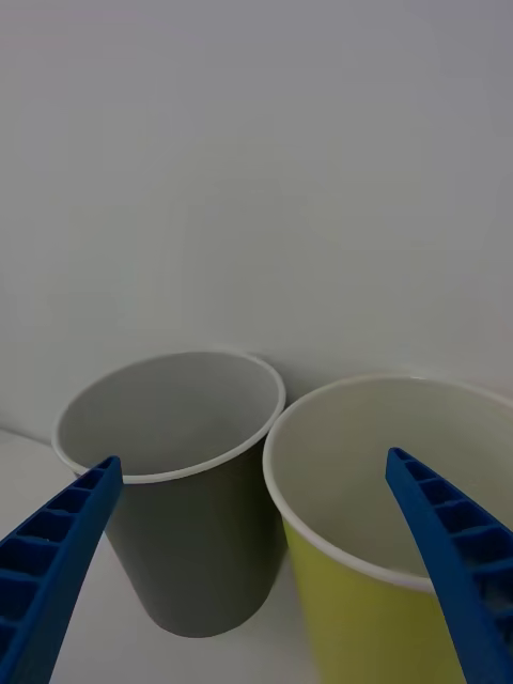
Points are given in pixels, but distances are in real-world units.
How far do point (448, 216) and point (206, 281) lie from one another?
0.781 feet

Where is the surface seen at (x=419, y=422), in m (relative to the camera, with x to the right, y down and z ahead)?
(0.153, 0.071, 0.382)

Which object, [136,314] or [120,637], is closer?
[120,637]

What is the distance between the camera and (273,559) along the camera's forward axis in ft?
1.423

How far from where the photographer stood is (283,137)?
0.350 meters

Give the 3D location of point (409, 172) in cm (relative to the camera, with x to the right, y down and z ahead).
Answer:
(12.0, -13.2, 31.8)

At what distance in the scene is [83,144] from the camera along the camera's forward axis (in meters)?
0.448

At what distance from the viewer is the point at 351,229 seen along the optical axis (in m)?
0.356

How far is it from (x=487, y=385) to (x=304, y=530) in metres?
0.221

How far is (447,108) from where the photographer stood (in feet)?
0.959

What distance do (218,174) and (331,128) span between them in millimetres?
112

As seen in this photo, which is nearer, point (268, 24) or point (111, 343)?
point (268, 24)

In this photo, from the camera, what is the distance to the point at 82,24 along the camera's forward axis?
0.392 metres

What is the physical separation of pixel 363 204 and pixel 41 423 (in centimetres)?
64.9

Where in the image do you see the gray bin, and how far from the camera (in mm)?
(198, 557), 350 mm

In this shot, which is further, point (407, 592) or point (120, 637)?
point (120, 637)

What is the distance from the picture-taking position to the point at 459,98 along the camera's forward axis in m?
0.287

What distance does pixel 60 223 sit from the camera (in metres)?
0.511
